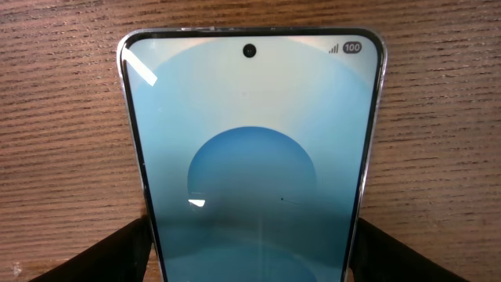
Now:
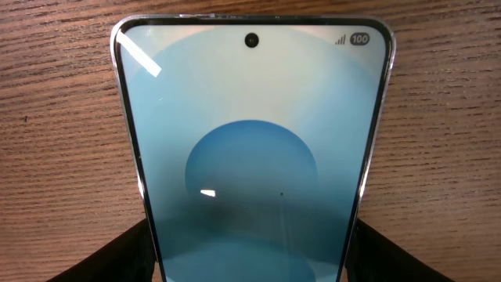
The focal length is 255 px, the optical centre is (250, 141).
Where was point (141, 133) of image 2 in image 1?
moved
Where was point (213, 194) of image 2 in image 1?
moved
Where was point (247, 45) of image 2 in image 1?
moved
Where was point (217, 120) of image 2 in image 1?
moved
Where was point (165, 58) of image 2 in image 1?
moved
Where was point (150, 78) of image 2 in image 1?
moved
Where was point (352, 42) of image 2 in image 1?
moved
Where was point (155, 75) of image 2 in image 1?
moved
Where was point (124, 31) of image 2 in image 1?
moved
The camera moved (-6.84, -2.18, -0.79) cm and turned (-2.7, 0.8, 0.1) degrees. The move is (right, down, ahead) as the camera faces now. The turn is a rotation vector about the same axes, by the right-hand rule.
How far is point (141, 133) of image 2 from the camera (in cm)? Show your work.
Match in image 1: it moved, so can't triangulate
Depth by eye ≈ 7.2 cm
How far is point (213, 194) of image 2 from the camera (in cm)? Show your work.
Match in image 1: it moved, so can't triangulate
Depth by eye ≈ 8.1 cm
